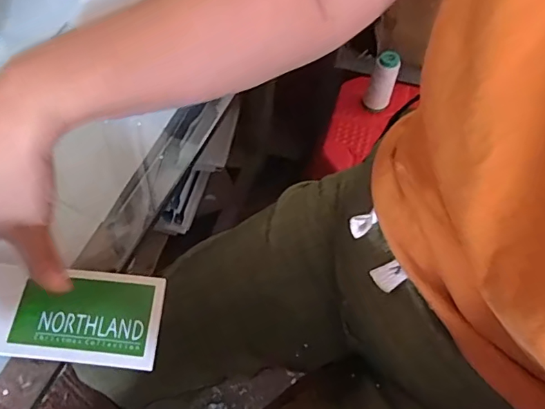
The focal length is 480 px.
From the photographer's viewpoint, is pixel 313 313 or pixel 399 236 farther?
pixel 313 313

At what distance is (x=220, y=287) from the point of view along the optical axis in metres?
0.46

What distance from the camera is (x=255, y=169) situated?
119.3 cm

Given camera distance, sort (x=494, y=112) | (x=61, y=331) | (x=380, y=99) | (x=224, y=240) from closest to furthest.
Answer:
1. (x=494, y=112)
2. (x=61, y=331)
3. (x=224, y=240)
4. (x=380, y=99)

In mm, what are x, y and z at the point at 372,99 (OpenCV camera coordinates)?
(184, -196, 980)

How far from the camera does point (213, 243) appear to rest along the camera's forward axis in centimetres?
51.6

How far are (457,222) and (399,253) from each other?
0.225 feet

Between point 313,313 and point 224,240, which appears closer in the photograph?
point 313,313

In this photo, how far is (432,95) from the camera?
272 mm

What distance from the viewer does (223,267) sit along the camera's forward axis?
47.0cm

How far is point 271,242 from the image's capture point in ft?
1.55

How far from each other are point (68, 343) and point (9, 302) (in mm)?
55

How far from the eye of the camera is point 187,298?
0.46m

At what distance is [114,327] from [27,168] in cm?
11.8

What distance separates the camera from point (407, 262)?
314mm

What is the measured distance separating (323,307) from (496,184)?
0.26m

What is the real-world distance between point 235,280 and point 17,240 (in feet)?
0.78

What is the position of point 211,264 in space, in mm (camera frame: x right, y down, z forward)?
(-63, 62, 479)

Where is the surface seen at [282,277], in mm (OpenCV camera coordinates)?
(8, 71, 464)

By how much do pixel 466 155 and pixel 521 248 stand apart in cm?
5.2

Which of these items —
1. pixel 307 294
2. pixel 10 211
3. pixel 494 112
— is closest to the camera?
pixel 494 112

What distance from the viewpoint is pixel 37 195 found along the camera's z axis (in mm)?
258

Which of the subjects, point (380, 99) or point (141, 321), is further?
point (380, 99)
